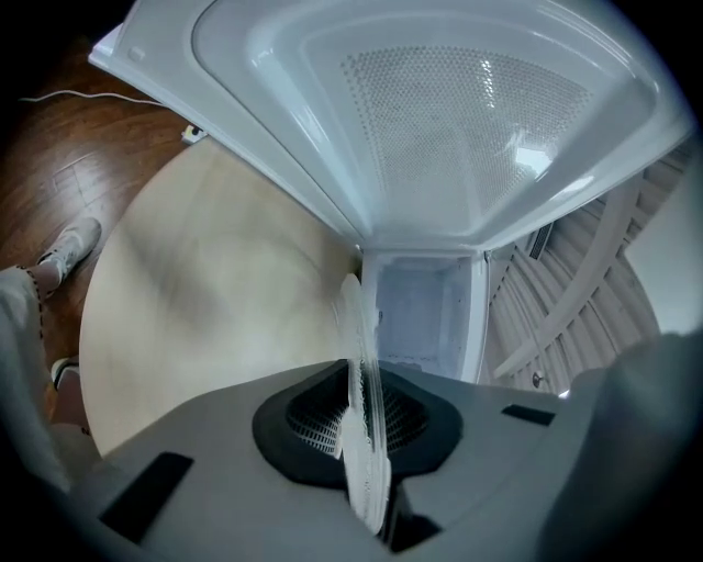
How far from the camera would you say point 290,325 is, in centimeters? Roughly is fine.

15 centimeters

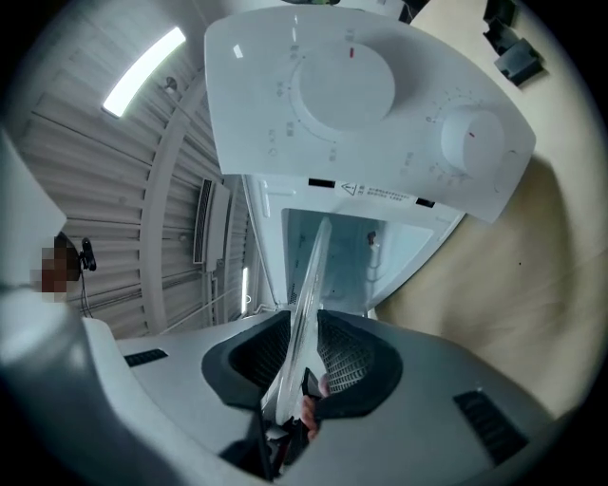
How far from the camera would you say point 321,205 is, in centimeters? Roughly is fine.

13 centimeters

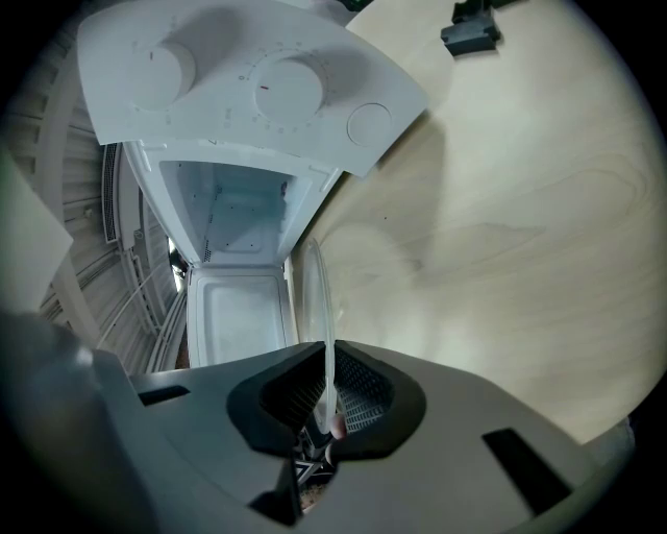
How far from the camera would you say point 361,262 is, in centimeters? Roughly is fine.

18 centimeters

